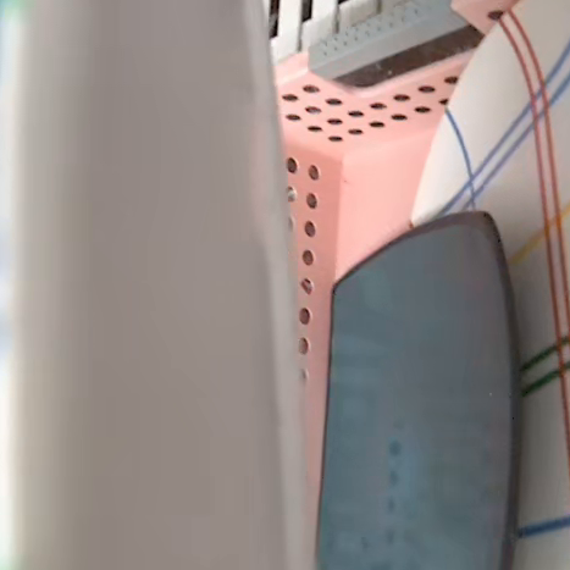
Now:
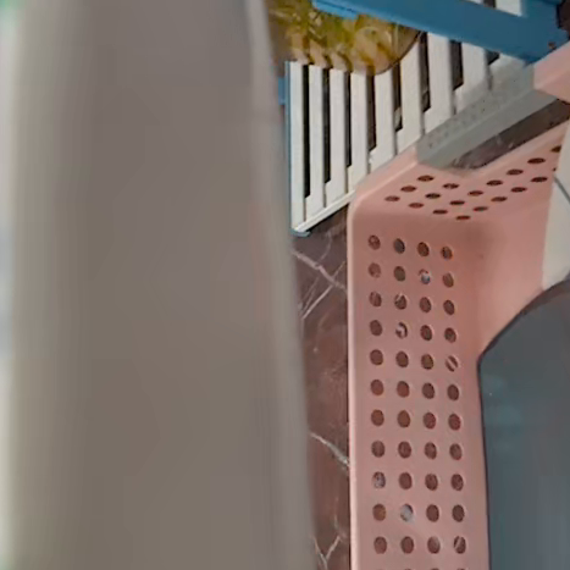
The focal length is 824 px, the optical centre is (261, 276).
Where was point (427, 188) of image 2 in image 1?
[309, 100]
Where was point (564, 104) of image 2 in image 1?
[473, 32]
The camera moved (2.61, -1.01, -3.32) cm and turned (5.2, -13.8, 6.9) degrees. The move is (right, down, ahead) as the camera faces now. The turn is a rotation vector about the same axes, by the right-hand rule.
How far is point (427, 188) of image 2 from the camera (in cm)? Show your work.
Match in image 1: (309, 100)
Lens distortion: small, but non-square pixels can throw off triangulation
Depth ≈ 41.7 cm
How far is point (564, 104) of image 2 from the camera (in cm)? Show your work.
Match in image 1: (473, 32)
Lens distortion: small, but non-square pixels can throw off triangulation
Depth ≈ 34.5 cm
